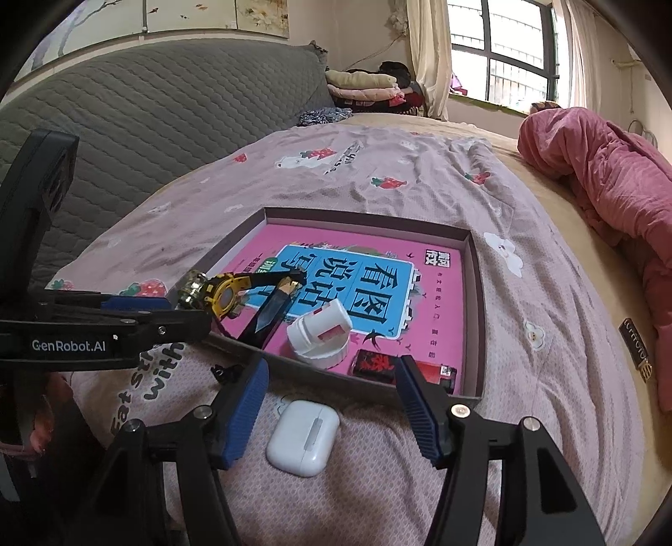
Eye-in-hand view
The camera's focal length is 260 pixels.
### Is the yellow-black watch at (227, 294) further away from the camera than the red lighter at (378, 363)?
yes

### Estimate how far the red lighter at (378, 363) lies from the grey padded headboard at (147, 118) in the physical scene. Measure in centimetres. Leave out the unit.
88.5

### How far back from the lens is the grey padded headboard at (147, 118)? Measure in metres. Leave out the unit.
0.484

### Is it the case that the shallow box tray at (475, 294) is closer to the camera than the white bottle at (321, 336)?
no

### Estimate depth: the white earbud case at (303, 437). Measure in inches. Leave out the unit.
6.3

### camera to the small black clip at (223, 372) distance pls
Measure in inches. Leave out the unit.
7.7

